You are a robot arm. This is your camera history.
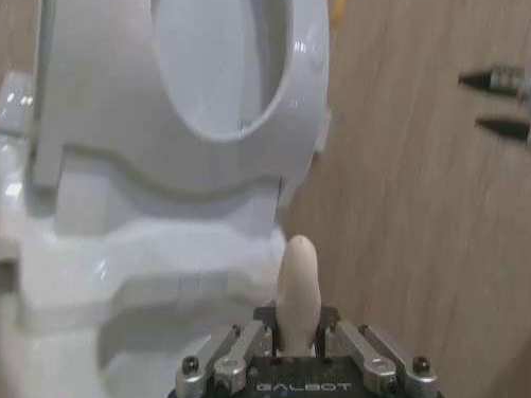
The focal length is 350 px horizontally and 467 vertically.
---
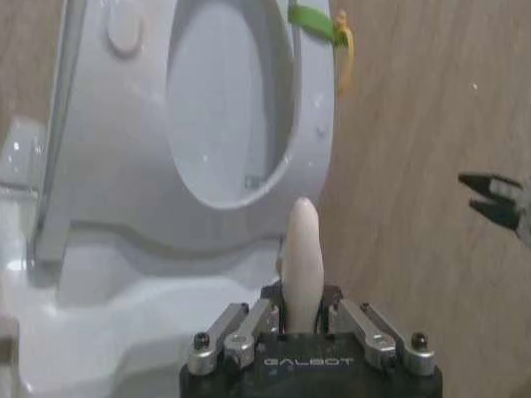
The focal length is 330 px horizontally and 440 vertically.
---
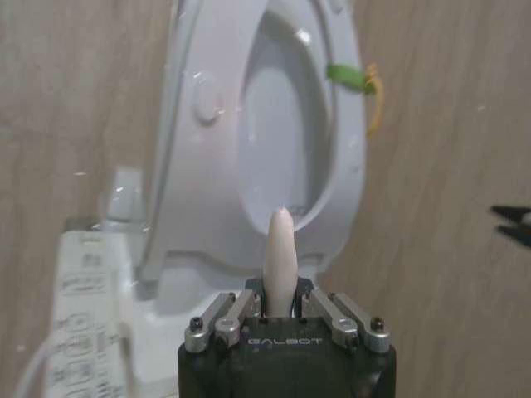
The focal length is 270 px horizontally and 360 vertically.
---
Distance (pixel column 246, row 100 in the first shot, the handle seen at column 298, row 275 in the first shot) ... 43 centimetres
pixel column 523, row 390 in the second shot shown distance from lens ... 54 centimetres
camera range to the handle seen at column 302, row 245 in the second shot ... 17 centimetres
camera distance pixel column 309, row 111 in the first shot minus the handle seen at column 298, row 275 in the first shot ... 35 centimetres
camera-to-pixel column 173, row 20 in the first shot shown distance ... 48 centimetres
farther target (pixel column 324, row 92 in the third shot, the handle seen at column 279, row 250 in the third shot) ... pixel column 324, row 92 in the third shot
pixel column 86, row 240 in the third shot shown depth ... 41 centimetres
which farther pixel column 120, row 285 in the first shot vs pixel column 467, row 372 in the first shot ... pixel column 467, row 372 in the first shot
